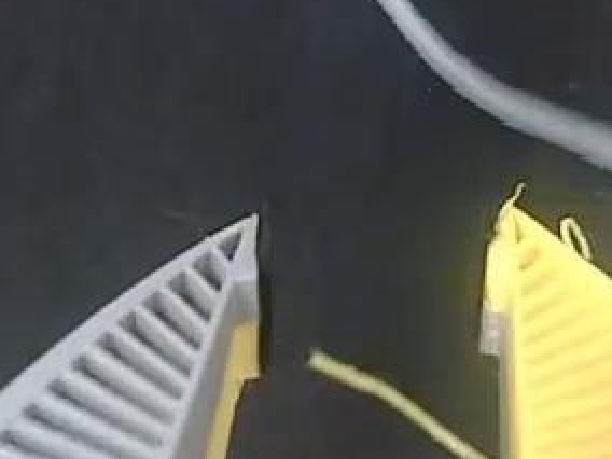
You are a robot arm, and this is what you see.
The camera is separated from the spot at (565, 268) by 4.6 in.
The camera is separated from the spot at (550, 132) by 6.3 in.
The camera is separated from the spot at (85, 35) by 6.2 in.
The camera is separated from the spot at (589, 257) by 6.5 in.
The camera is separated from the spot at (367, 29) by 6.2 in.
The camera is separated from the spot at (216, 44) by 6.2 in.
